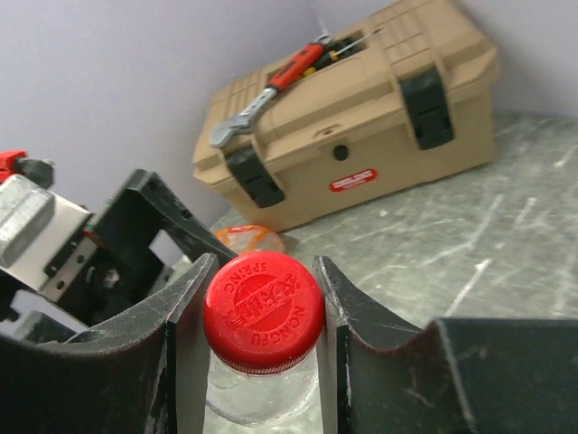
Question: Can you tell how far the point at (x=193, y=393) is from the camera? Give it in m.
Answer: Looks like 0.098 m.

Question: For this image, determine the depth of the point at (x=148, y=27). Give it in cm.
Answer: Somewhere near 66.0 cm.

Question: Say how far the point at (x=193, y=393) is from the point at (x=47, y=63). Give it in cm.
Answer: It comes to 66.7 cm.

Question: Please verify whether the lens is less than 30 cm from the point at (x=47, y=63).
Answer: Nope

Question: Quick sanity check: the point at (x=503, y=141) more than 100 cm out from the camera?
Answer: Nope

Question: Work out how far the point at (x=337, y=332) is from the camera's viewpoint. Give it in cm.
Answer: It's roughly 7.9 cm from the lens.

